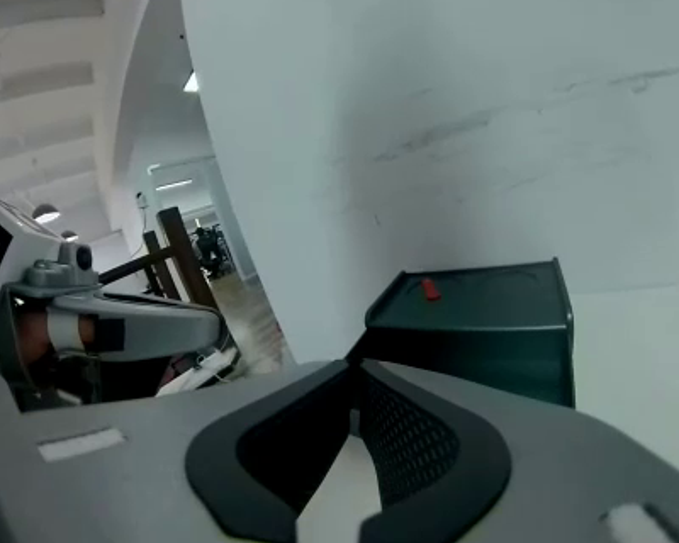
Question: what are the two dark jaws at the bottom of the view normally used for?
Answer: gripping and holding things

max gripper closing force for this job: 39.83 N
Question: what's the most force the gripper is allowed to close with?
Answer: 39.83 N

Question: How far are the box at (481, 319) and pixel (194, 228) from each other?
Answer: 5053 mm

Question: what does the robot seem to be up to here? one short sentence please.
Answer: it seems to be working with a small red object and a dark green container, maybe picking the object up or placing it.

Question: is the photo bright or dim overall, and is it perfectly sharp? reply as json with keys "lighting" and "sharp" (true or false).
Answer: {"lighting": "dim", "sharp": false}

